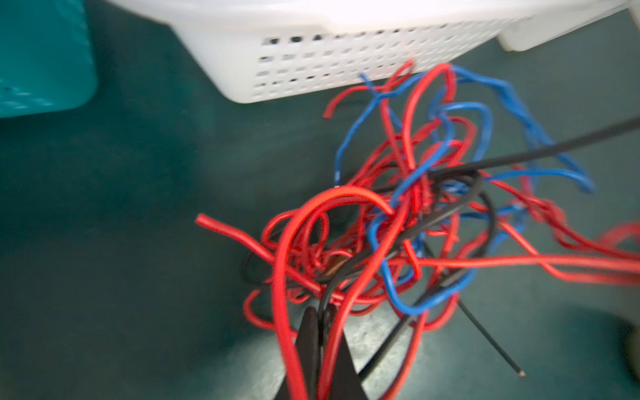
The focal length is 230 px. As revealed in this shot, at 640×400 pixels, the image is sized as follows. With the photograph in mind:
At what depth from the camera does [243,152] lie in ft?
0.504

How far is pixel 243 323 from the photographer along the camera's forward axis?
13.7 centimetres

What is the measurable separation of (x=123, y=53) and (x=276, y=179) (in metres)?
0.127

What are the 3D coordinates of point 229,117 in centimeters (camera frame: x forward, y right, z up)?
(15.5, -6.3, 5.4)

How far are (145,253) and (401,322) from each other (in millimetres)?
141

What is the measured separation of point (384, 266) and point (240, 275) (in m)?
0.093

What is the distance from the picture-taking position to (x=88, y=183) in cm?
12.8

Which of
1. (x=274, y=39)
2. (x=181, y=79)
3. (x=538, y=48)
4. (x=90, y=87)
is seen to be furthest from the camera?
(x=538, y=48)

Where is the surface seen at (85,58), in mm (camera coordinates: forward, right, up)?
(110, -119, 67)

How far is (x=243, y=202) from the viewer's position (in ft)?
0.486

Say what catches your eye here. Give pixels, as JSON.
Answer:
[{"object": "cables", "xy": [413, 198]}]

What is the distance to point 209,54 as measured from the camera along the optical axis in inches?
3.70

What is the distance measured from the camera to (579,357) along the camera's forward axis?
0.196 meters

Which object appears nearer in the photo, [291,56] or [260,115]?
[291,56]

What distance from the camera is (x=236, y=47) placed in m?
0.090

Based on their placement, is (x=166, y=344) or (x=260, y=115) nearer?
(x=166, y=344)

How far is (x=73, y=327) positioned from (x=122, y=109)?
117 millimetres

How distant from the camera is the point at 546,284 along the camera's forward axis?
0.661 ft
